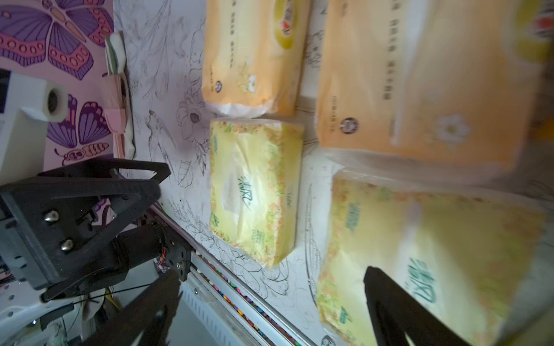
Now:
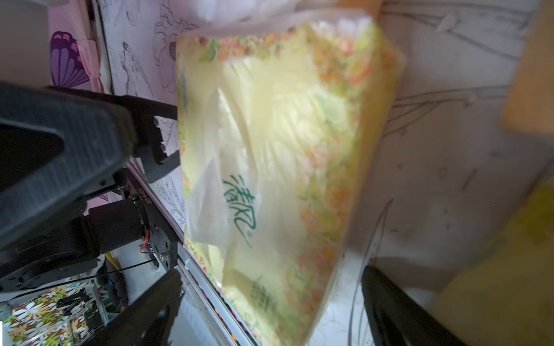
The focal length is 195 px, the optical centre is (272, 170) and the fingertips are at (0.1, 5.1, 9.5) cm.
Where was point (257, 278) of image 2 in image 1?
[254, 227]
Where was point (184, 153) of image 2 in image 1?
[213, 173]
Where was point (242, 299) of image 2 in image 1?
[247, 242]
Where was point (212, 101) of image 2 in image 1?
[232, 147]
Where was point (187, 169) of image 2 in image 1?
[214, 182]
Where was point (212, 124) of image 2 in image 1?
[232, 157]
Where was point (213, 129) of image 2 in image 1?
[232, 159]
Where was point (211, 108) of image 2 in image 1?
[231, 150]
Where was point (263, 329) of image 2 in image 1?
[259, 253]
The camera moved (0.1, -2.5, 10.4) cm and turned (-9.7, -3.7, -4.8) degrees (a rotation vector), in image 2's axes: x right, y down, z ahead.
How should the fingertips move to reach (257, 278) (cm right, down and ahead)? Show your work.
In image 1: (254, 227)
Lens distortion: small
Corrected for the turn = (254, 227) rotated by (9.7, 3.7, 4.8) degrees = (264, 191)
Disparity in y = 191 - 278 = -87 px
Pixels from centre = 191 - 170 = 21 px
Depth = (focal length × move down - pixels from centre × move ahead) / disparity = (195 × (-2.5) - 21 × 10.4) / (-87) = (-487.5 - 218.4) / (-87) = -705.9 / (-87) = 8.1 cm
Right of the camera ≈ -0.6 cm
Down from the camera ≈ 4.2 cm
From the fingertips = (right, down, depth) - fingertips = (-0.6, 4.2, 8.1) - (0.1, 5.1, 9.5) = (-0.7, -0.9, -1.4) cm
Would the fingertips close on that exact spot? maybe
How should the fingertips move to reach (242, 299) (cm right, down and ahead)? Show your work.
In image 1: (247, 242)
Lens distortion: small
Corrected for the turn = (247, 242) rotated by (9.7, 3.7, 4.8) degrees = (256, 204)
Disparity in y = 204 - 299 = -95 px
Pixels from centre = 204 - 170 = 34 px
Depth = (focal length × move down - pixels from centre × move ahead) / disparity = (195 × (-2.5) - 34 × 10.4) / (-95) = (-487.5 - 353.6) / (-95) = -841.1 / (-95) = 8.9 cm
Right of the camera ≈ -1.4 cm
Down from the camera ≈ 5.5 cm
From the fingertips = (right, down, depth) - fingertips = (-1.4, 5.5, 8.9) - (0.1, 5.1, 9.5) = (-1.5, 0.4, -0.6) cm
Would the fingertips close on that exact spot? yes
